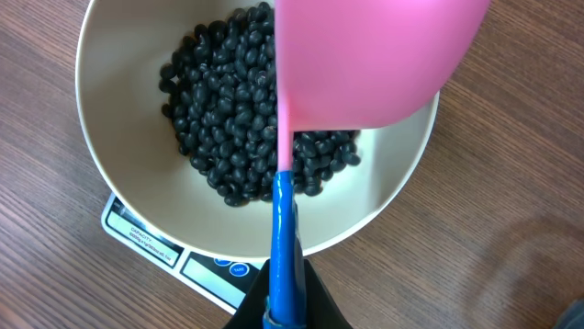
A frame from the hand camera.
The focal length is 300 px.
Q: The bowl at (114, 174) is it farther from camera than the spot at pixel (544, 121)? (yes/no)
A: No
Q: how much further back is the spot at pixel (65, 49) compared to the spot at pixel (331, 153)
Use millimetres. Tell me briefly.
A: The spot at pixel (65, 49) is 62 mm farther back.
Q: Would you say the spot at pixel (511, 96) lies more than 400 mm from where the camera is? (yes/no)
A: No
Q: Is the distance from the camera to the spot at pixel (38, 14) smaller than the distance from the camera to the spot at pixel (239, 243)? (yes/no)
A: No
